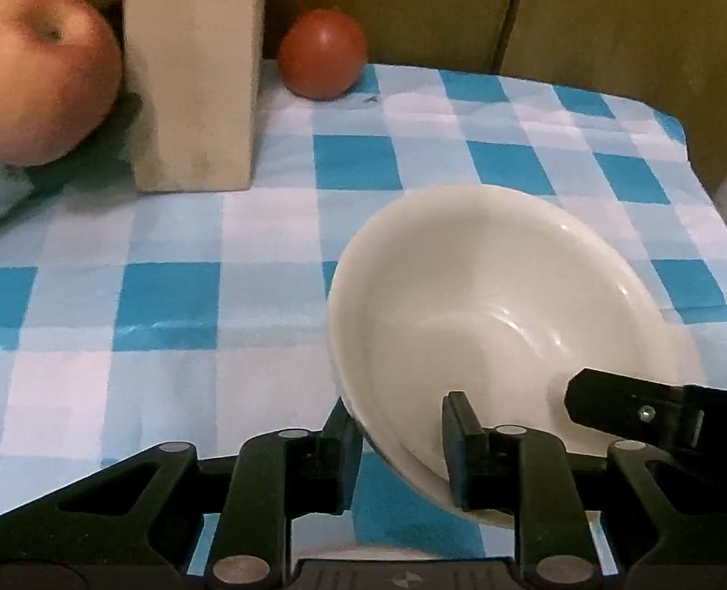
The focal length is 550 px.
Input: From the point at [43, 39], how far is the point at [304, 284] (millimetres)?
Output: Approx. 180 mm.
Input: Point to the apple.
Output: [34, 75]
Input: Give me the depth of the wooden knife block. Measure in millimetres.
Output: Approx. 245 mm.
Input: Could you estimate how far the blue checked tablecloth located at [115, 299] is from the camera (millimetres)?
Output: Approx. 272 mm.
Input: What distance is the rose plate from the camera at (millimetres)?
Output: The camera can't see the rose plate from here.
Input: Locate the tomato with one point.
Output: [324, 53]
